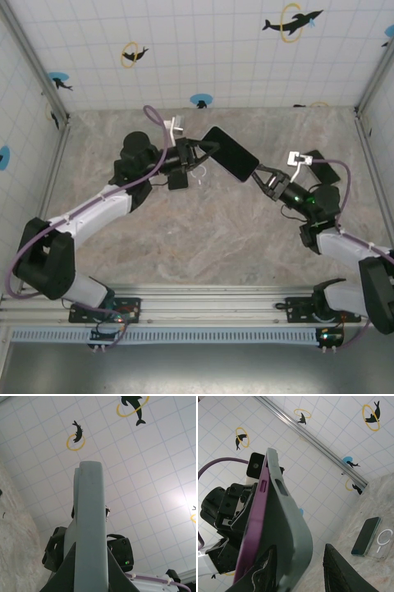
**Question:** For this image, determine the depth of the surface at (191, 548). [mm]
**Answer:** Looking through the camera, the surface at (191, 548) is about 744 mm away.

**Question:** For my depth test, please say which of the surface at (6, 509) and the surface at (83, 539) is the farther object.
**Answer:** Depth comparison of the surface at (6, 509) and the surface at (83, 539): the farther is the surface at (6, 509).

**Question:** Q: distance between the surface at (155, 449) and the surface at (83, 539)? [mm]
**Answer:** Between the surface at (155, 449) and the surface at (83, 539), the distance is 676 mm.

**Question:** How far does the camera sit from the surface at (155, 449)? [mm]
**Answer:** From the viewpoint of this photo, the surface at (155, 449) is 663 mm away.

